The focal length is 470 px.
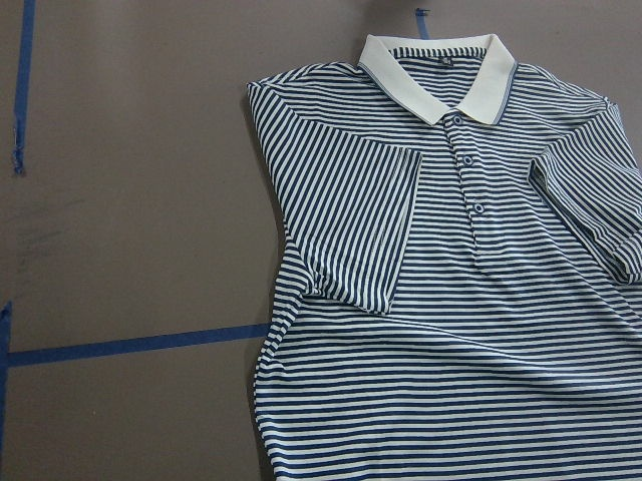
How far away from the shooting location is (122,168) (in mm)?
392

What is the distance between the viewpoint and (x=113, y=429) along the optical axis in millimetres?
319

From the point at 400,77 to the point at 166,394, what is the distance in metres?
0.373

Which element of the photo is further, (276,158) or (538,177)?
(538,177)

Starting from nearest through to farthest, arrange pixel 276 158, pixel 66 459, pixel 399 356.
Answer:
pixel 66 459
pixel 399 356
pixel 276 158

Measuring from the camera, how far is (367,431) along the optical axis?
13.79 inches

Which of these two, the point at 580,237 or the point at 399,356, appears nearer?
the point at 399,356

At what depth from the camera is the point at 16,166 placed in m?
0.374

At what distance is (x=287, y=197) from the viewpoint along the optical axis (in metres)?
0.412

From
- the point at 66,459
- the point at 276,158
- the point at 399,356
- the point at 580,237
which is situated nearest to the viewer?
the point at 66,459

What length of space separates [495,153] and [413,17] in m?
0.192

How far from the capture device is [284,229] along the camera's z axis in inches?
15.82

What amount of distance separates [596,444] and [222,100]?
0.440 metres

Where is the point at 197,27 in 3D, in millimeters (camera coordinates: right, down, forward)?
(-124, -215, 464)

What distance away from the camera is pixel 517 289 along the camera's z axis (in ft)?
1.382

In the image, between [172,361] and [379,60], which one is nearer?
[172,361]

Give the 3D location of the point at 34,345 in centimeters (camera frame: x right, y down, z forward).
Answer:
(-20.3, 7.2, 32.9)

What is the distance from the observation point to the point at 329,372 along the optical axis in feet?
1.189

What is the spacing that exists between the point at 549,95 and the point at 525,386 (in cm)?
33.2

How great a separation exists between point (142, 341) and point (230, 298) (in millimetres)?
71

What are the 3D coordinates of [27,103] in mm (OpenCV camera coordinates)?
(-251, -119, 397)

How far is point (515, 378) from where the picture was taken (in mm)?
385

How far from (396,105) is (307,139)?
10.9 cm
